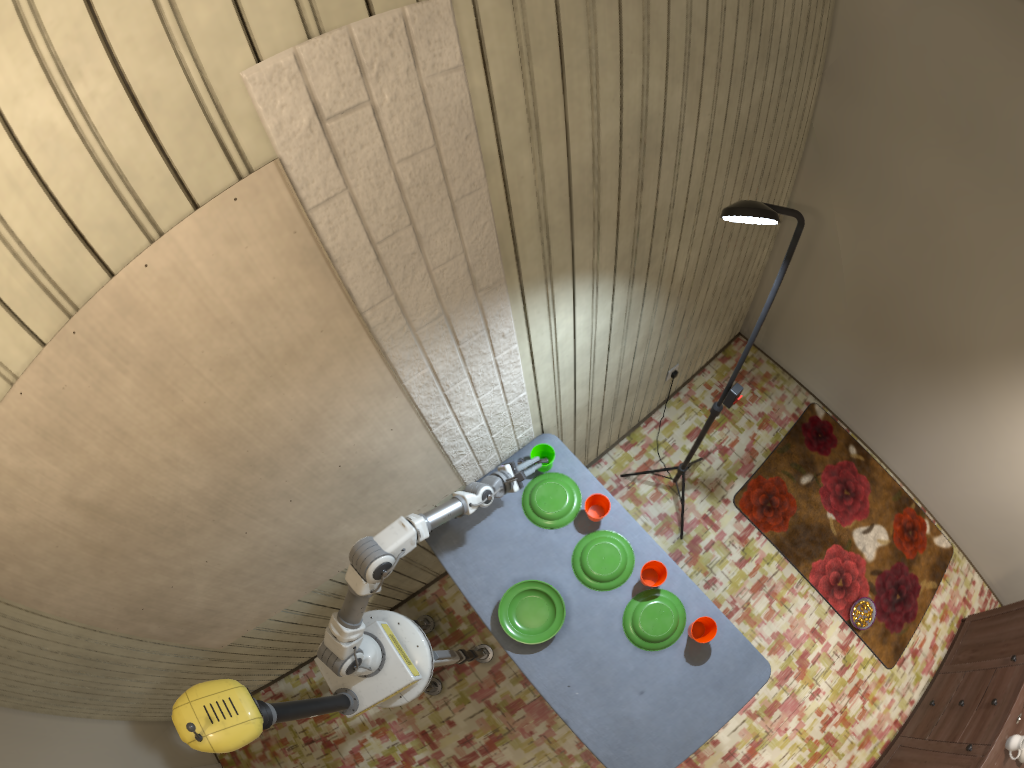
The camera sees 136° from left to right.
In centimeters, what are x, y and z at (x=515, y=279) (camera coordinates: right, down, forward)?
(0.8, -23.5, 95.1)

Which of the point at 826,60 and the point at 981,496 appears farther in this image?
the point at 981,496

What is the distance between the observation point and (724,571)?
6.041 ft

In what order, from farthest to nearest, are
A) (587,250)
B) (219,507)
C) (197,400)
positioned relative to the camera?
(587,250)
(219,507)
(197,400)

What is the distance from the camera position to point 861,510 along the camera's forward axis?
1.830 meters

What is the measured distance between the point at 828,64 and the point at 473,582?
8.097ft

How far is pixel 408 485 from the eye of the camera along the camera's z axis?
49.03 inches

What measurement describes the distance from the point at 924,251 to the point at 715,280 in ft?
3.457

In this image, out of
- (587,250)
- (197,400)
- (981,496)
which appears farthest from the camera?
(981,496)

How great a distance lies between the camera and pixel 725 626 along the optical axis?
43.86 inches

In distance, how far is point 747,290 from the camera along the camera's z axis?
2159 mm

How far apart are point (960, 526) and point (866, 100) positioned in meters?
2.439

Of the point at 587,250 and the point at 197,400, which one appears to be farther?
the point at 587,250

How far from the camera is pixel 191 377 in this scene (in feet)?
1.906

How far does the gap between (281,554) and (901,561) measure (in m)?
3.009

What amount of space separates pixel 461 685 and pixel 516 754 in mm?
444

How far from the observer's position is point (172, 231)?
1.404 ft

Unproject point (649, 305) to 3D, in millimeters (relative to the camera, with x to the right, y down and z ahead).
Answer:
(491, -280, 1468)

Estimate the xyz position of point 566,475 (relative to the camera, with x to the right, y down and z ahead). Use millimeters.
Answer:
(192, 322, 1483)

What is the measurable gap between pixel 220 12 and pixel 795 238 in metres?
1.080

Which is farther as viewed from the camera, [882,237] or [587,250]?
[882,237]

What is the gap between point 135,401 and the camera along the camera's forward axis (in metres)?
0.523

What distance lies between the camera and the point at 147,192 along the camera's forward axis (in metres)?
0.373
